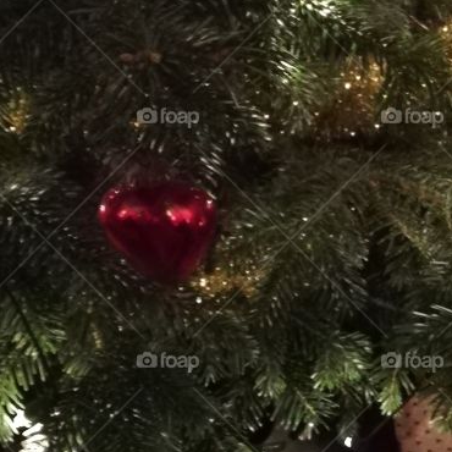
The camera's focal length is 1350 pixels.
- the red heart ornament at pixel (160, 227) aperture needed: 8.1 centimetres.
